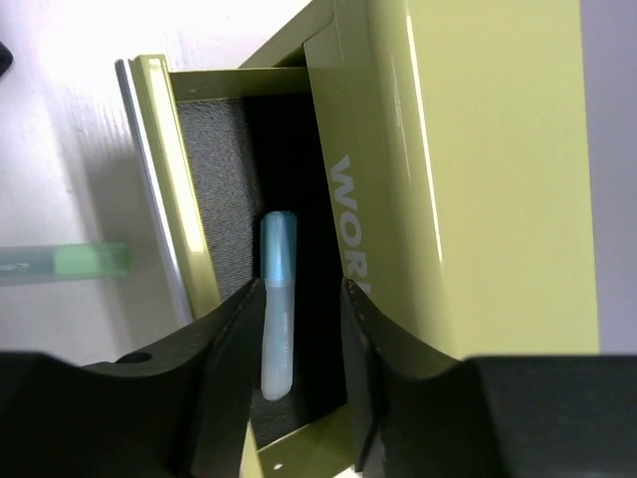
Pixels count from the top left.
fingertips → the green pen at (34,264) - 0.20 m
